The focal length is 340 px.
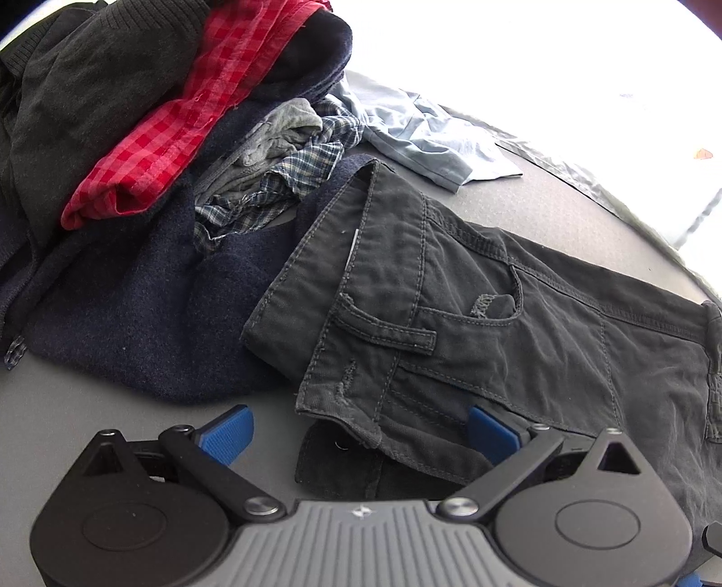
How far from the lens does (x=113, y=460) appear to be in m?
0.073

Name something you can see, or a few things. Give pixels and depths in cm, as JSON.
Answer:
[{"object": "navy knit sweater", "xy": [136, 307], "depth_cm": 16.5}, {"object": "red checked shirt", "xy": [181, 118], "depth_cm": 15.3}, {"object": "light blue shirt", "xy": [424, 136], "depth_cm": 32.4}, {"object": "blue plaid garment", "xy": [289, 176], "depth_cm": 23.6}]

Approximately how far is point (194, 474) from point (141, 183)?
0.151m

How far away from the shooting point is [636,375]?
0.204m

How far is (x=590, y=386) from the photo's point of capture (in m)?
0.192

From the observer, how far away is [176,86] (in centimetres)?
14.7

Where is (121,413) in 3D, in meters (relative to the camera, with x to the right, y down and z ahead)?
(-0.145, 0.053, 0.164)

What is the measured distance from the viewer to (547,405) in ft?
0.564

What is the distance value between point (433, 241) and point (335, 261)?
0.064 metres

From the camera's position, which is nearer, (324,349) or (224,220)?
(324,349)

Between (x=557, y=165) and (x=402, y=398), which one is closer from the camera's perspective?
(x=402, y=398)

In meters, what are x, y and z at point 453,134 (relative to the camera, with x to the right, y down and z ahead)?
(0.105, -0.214, 0.324)

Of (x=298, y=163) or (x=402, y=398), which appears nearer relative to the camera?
(x=402, y=398)

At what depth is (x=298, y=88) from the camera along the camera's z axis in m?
0.189

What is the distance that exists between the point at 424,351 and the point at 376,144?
0.256m

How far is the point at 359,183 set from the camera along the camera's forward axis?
207 mm

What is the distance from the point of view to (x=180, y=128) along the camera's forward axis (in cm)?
15.5

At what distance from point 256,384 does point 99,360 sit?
0.104 metres
